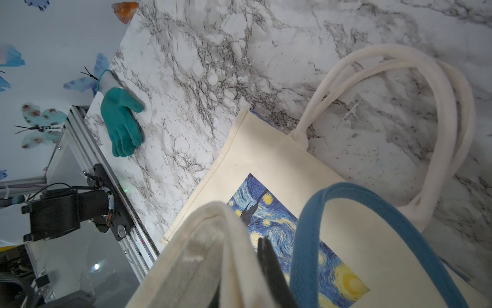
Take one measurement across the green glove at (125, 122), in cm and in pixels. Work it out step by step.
True span ≈ 16.3 cm
Opposite edges: (115, 87), (134, 151)
Span in pixels = √((134 - 115)² + (151 - 87)²) = 67 px
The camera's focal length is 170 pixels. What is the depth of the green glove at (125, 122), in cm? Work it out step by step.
Depth = focal length · true span / span in pixels = 170 · 16.3 / 67 = 41.4 cm
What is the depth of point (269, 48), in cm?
29.4
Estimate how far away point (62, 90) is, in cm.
48.9
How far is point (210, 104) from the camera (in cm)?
34.0
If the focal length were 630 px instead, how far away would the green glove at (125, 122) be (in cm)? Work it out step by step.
Depth = focal length · true span / span in pixels = 630 · 16.3 / 67 = 153.3 cm
